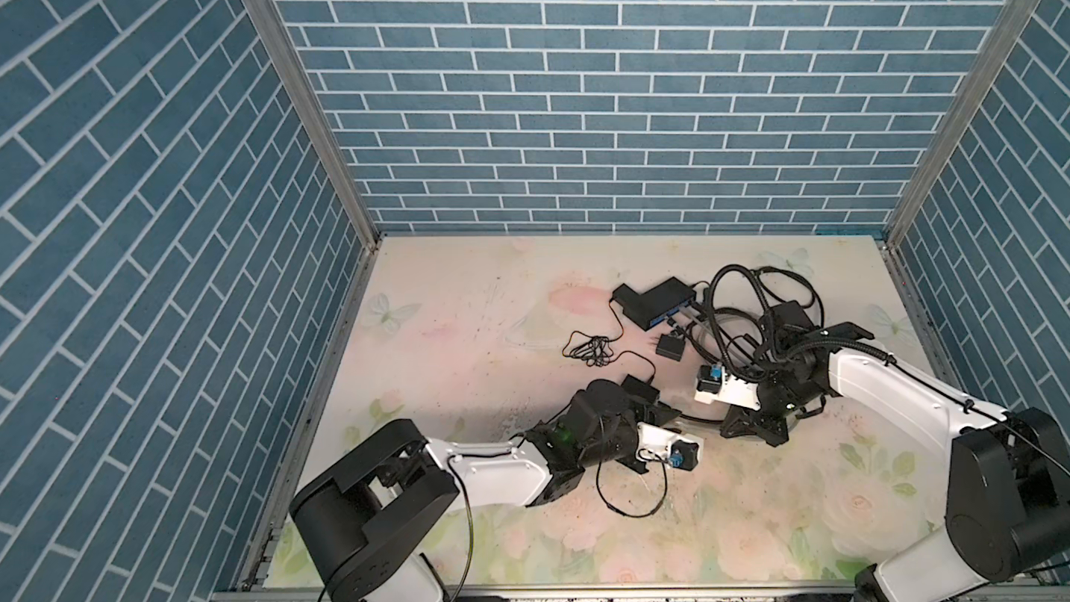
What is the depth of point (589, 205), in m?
1.224
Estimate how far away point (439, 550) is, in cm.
82.3
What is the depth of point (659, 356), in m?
1.037
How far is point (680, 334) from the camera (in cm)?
105.0
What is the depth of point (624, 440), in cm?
74.5
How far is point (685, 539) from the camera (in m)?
0.831
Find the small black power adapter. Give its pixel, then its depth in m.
(670, 346), 1.037 m
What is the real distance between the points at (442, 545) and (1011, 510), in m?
0.722
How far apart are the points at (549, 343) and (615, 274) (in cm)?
21.8
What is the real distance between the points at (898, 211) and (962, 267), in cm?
22.9
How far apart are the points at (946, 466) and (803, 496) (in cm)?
43.3
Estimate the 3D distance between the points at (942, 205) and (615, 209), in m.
0.672
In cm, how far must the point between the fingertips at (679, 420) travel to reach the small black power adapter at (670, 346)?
21.3
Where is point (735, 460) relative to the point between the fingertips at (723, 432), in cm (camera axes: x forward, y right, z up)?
5.8, 3.2, -6.1
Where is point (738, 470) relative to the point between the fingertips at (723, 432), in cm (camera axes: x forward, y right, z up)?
4.8, 3.4, -7.4
